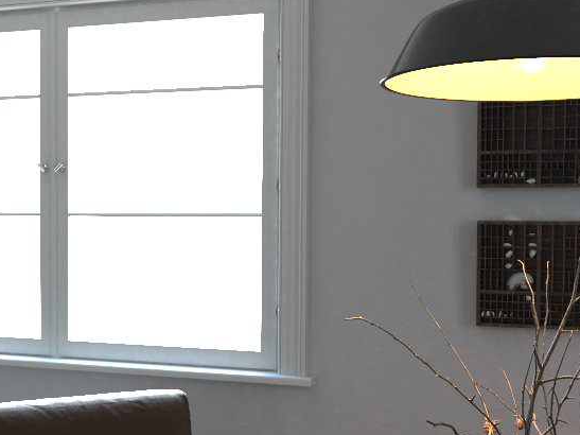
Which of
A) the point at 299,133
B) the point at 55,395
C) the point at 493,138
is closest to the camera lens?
the point at 493,138

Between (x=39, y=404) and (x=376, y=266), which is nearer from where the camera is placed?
(x=39, y=404)

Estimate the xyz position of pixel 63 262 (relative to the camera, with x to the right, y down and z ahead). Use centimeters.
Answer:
(-107, 21, 441)

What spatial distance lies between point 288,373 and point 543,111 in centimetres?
149

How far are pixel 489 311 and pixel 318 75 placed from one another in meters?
1.20

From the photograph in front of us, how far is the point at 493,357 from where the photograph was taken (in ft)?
12.3

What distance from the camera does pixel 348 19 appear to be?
12.9ft

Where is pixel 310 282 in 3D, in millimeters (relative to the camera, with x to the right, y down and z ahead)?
(85, 277, 3983)

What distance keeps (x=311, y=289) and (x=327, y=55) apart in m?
0.98

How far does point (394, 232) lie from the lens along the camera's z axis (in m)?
3.87

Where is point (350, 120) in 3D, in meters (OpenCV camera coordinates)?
(0.25, -0.40, 3.93)

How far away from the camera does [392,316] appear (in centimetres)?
387

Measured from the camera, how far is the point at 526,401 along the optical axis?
12.1 feet

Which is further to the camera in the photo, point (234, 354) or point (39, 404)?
point (234, 354)

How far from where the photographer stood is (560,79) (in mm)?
1787

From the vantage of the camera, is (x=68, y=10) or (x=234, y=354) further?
(x=68, y=10)

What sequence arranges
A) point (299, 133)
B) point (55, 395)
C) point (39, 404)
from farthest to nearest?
point (55, 395) → point (299, 133) → point (39, 404)

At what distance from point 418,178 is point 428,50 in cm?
240

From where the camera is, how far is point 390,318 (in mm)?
3871

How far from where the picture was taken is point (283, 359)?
400cm

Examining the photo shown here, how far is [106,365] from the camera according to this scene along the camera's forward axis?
422cm

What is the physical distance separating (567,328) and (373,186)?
0.95 m

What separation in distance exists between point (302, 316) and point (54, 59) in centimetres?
170
